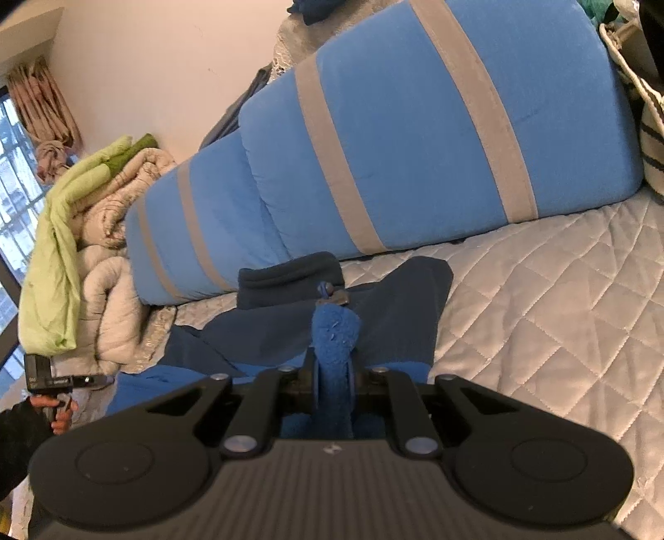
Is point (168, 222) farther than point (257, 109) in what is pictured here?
Yes

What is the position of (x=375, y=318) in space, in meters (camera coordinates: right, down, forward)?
(0.040, 0.032, 0.278)

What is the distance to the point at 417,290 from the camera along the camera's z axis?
10.72 inches

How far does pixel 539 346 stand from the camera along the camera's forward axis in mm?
199

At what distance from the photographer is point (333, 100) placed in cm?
36.3

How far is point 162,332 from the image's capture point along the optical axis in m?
0.746

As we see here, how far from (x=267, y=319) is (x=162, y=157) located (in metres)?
0.962

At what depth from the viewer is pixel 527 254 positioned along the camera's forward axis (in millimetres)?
265

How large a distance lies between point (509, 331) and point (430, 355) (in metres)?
0.073

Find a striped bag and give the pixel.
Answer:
[651,137]

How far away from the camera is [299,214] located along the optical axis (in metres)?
0.480

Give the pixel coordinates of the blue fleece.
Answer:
[335, 332]

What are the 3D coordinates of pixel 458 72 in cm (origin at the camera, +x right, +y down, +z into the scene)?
(14.1, -23.2, 26.3)

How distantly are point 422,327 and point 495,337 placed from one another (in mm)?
67

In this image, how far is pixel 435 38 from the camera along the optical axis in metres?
0.257

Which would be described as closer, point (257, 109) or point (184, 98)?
point (257, 109)

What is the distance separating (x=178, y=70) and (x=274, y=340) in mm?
963

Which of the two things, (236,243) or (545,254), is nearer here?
(545,254)

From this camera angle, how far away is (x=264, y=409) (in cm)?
7.0
